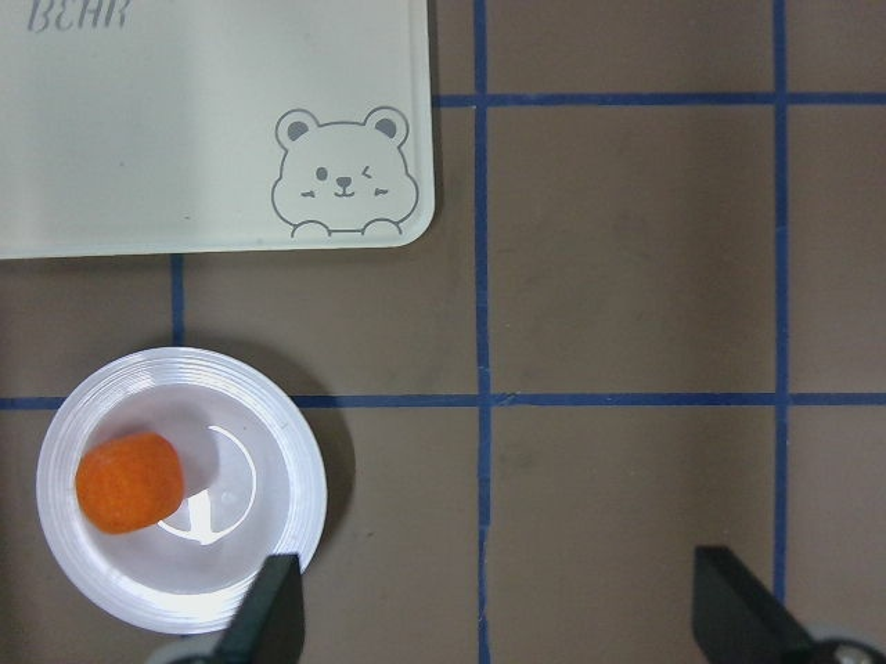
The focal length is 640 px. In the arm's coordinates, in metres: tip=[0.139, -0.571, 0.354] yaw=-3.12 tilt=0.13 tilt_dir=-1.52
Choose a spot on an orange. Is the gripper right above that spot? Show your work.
Orange: pixel (130, 480)
Going straight down, the gripper lands at: (465, 414)
Error right in the image: about -0.240 m
Error up in the image: about -0.035 m
Image right, in the arm's axes = (cos(yaw), sin(yaw)) = (cos(-3.12), sin(-3.12)) = (-1.000, -0.022)
Image up, in the arm's axes = (-sin(yaw), cos(yaw)) = (0.022, -1.000)
Move = error right * image right + error up * image up = -0.240 * (-1.000, -0.022) + (-0.035) * (0.022, -1.000) = (0.239, 0.040) m
Target = tip + move = (0.139, -0.571) + (0.239, 0.040) = (0.378, -0.531) m
Length of the move = sqrt(0.239^2 + 0.040^2) = 0.242 m
Lined up (within 0.02 m)? 0.242 >= 0.02, so no
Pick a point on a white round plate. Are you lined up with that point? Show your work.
White round plate: pixel (176, 574)
Going straight down, the gripper lands at: (465, 414)
Error right in the image: about -0.232 m
Error up in the image: about -0.121 m
Image right, in the arm's axes = (cos(yaw), sin(yaw)) = (cos(-3.12), sin(-3.12)) = (-1.000, -0.022)
Image up, in the arm's axes = (-sin(yaw), cos(yaw)) = (0.022, -1.000)
Move = error right * image right + error up * image up = -0.232 * (-1.000, -0.022) + (-0.121) * (0.022, -1.000) = (0.229, 0.126) m
Target = tip + move = (0.139, -0.571) + (0.229, 0.126) = (0.368, -0.445) m
Length of the move = sqrt(0.229^2 + 0.126^2) = 0.261 m
Lined up (within 0.02 m)? 0.261 >= 0.02, so no
